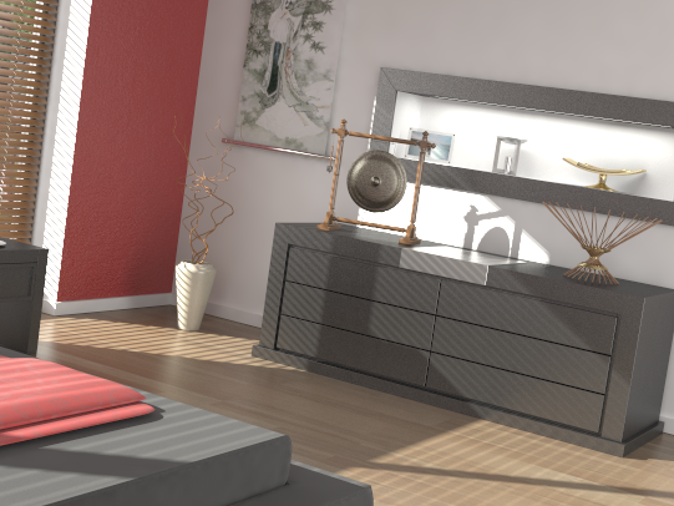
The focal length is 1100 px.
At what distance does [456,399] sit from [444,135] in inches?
55.2

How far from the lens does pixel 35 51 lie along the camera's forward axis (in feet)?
17.0

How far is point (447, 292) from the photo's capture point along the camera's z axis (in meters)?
4.47

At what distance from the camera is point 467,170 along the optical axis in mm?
5001

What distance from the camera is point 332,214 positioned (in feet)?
16.3

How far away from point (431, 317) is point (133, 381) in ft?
3.93

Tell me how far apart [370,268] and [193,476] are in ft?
7.59

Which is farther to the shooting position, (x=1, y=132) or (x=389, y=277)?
(x=1, y=132)

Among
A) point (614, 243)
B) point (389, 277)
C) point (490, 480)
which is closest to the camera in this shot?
point (490, 480)

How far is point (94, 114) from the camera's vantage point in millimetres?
5290

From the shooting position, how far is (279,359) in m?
4.90

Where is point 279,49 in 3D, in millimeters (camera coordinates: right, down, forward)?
(-283, -1017, 5549)

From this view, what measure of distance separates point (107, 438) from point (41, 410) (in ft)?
0.52

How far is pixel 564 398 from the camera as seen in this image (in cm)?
421

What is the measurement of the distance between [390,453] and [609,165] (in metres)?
1.89

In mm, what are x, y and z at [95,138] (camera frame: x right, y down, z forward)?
(-1133, -539, 5327)

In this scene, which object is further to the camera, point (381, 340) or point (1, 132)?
point (1, 132)

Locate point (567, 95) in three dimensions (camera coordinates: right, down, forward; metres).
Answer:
(1.00, -0.69, 4.73)

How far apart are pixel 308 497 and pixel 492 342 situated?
1850mm

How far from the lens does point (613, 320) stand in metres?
4.09

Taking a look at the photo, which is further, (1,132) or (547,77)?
(1,132)

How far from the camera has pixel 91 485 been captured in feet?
7.28

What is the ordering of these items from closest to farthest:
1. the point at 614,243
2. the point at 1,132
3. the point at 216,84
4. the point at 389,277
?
the point at 614,243 < the point at 389,277 < the point at 1,132 < the point at 216,84
